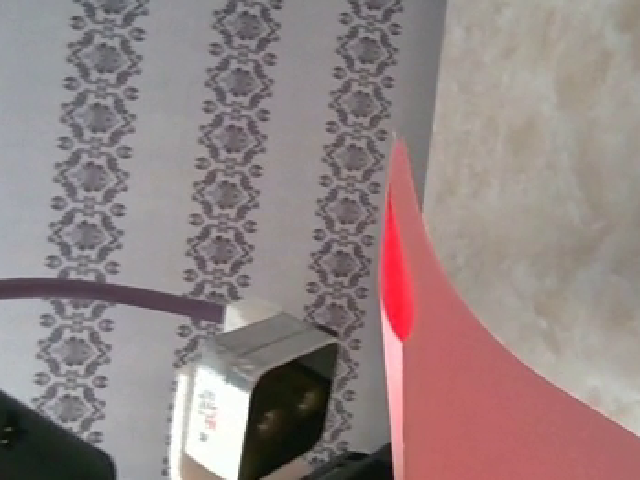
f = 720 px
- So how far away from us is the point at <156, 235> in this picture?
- From where the picture was taken, the point at <156, 235> is about 777 millimetres away.
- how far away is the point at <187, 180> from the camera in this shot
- The point at <187, 180> sits 782 millimetres from the camera.
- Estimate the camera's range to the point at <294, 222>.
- The camera is separated from the point at <294, 222> by 804 millimetres.
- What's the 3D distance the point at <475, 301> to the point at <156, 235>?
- The segment joining the point at <475, 301> and the point at <156, 235> has a length of 351 millimetres.
